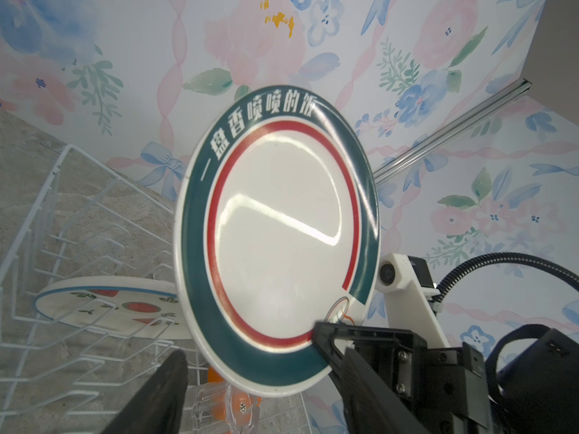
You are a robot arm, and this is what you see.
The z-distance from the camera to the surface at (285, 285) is 17.0 cm.
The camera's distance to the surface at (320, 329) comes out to 17.8 cm.
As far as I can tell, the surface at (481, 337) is 63.2 cm from the camera.
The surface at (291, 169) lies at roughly 17.1 cm from the camera.
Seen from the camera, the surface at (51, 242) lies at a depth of 29.2 cm.
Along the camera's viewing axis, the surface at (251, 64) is 45.3 cm out.
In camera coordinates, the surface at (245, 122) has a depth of 13.4 cm.
